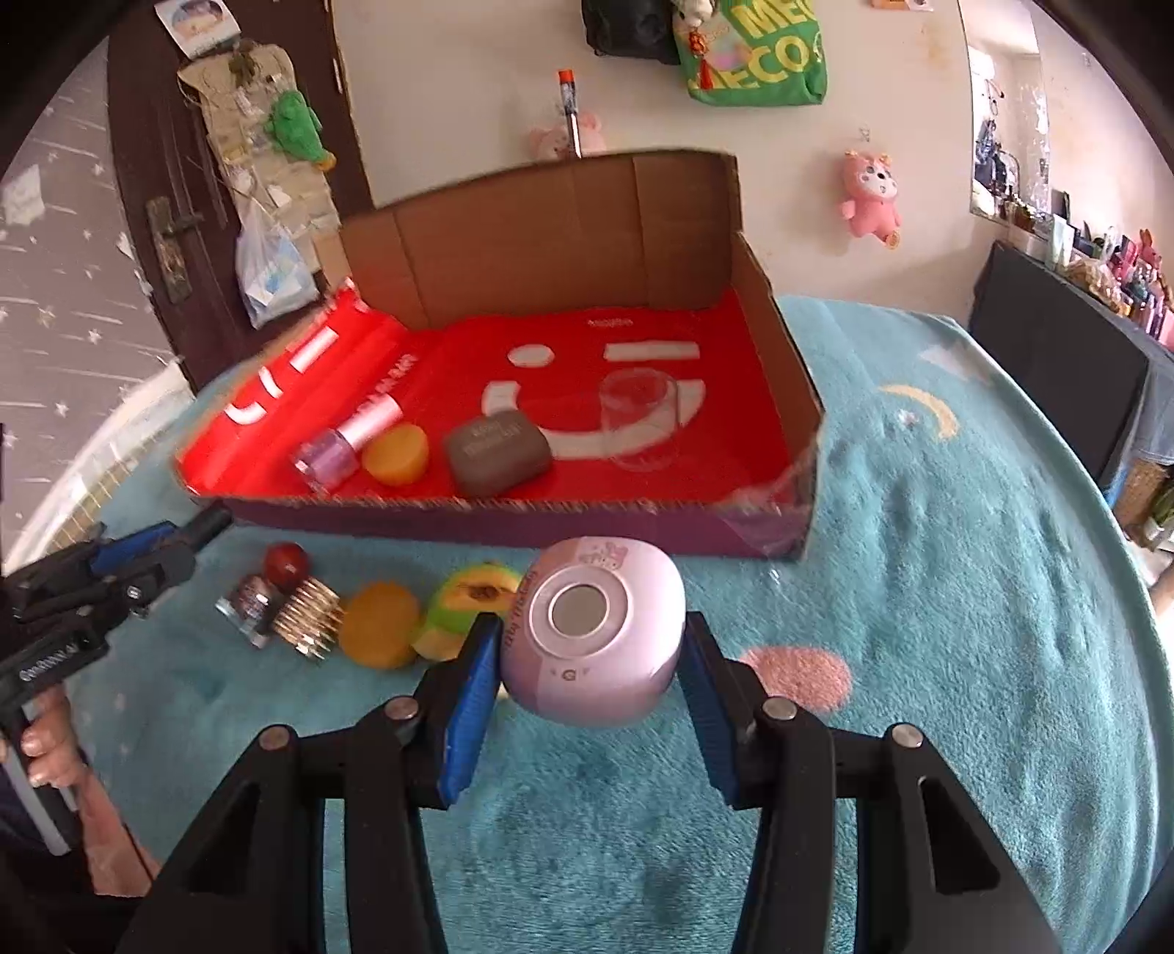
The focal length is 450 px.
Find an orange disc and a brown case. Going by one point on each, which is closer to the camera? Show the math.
Orange disc: pixel (378, 624), depth: about 15.5 cm
Brown case: pixel (500, 459), depth: about 20.6 cm
Compare the depths: 15.5 < 20.6
Closer to the camera: orange disc
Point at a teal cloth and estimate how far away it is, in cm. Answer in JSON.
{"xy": [954, 588], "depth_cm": 14.2}
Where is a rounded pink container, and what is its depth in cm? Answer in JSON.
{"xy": [595, 632], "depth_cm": 10.1}
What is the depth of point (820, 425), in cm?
11.7
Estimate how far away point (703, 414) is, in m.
0.237
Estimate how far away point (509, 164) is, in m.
0.935
